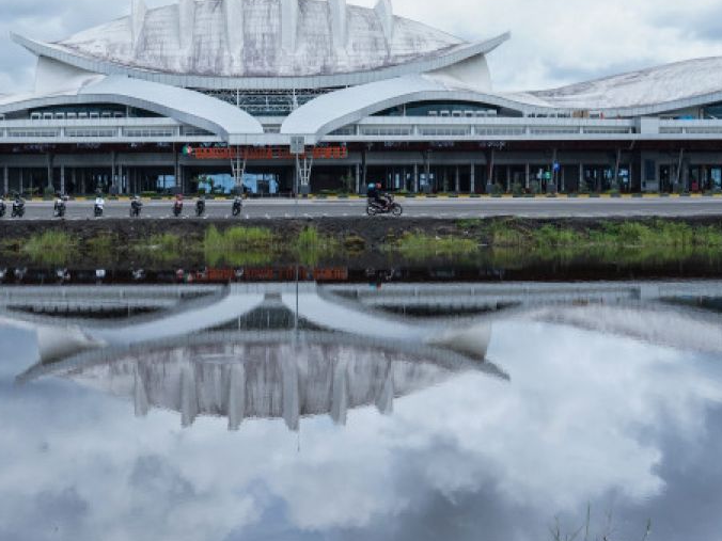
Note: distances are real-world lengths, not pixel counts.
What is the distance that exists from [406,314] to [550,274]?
29.3ft

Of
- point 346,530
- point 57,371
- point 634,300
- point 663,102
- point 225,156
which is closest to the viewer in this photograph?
point 346,530

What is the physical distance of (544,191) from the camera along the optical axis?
5942 centimetres

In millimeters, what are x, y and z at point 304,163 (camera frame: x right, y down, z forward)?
(-3580, -6799, 53315)

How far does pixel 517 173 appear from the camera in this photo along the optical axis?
201 feet

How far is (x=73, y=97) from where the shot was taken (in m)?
58.5

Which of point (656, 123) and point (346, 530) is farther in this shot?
point (656, 123)

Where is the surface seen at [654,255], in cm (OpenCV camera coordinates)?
(1024, -57, 3129)

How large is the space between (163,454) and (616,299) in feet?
44.8

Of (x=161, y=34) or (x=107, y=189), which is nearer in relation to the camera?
(x=107, y=189)

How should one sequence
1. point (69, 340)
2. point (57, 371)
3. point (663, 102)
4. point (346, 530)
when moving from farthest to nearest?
point (663, 102), point (69, 340), point (57, 371), point (346, 530)

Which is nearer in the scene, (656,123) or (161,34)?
(656,123)

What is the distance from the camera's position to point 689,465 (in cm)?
802

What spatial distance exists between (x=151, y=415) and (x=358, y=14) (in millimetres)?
69714

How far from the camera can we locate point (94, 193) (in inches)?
2176

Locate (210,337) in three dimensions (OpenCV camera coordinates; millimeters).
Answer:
(-2478, 1112, 13788)

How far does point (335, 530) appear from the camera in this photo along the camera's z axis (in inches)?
251

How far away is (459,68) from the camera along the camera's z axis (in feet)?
240

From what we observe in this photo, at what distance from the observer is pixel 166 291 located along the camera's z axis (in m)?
20.1

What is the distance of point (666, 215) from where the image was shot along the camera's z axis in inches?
1518

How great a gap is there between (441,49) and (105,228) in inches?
1830

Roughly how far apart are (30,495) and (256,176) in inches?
2146

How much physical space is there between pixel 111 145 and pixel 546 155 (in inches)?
1166
